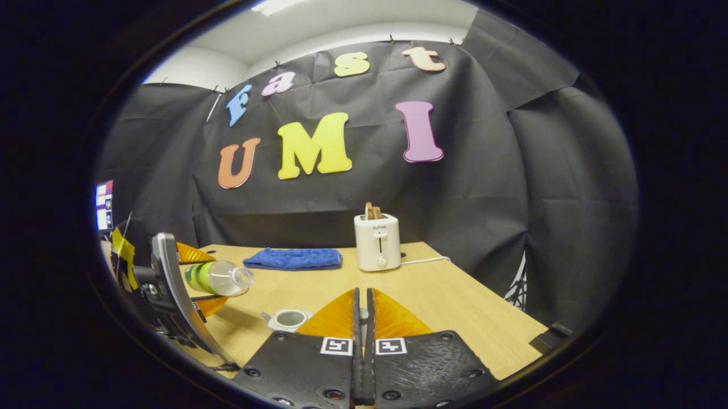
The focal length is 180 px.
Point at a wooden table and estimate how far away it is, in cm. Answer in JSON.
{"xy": [455, 307], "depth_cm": 27.3}
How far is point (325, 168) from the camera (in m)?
0.743
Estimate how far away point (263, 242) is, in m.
0.760
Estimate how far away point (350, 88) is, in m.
0.747
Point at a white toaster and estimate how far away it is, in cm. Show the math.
Position in the image: (377, 241)
Edge pixels: (356, 243), (399, 240)
Size in pixels = √((399 - 356)² + (243 - 240)²) = 43 px
True size ≈ 12.4 cm
Depth = focal length × true size / size in pixels = 180 × 12.4 / 43 = 51.9 cm
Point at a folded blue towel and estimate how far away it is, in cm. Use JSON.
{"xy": [293, 258], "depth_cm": 57.5}
